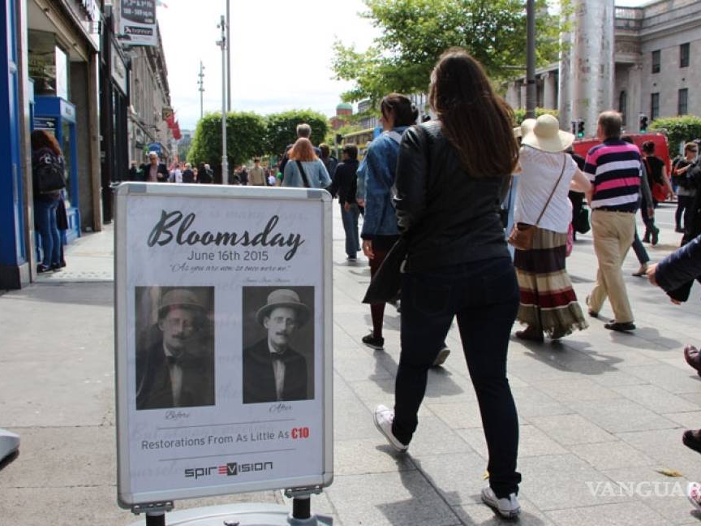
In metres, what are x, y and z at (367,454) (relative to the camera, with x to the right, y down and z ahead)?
(0.08, 0.96, 3.85)

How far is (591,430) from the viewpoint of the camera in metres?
4.26

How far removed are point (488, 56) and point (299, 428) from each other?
843 inches

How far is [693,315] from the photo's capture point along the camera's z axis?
7.80 meters

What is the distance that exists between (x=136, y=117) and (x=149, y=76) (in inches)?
668

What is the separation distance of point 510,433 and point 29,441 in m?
2.43

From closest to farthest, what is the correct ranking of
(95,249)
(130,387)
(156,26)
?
(130,387) < (95,249) < (156,26)

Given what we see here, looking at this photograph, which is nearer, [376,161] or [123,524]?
[123,524]

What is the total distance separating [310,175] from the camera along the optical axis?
31.0 ft

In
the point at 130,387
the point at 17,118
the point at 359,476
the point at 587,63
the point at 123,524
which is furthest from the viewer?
the point at 587,63

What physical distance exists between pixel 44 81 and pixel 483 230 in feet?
40.3

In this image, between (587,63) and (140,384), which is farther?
(587,63)

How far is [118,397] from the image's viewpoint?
2.40 m

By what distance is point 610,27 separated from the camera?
107ft

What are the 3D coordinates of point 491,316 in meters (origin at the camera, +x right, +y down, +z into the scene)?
(0.58, 0.22, 3.16)

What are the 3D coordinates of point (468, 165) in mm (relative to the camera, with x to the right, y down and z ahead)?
(484, -401, 3144)

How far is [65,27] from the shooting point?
13078mm

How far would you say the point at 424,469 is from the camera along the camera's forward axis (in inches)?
144

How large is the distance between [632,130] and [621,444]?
6569 cm

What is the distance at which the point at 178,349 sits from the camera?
8.11 ft

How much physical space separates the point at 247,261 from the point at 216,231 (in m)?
0.15

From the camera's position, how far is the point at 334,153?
5243 cm

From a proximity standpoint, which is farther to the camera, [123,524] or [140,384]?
[123,524]
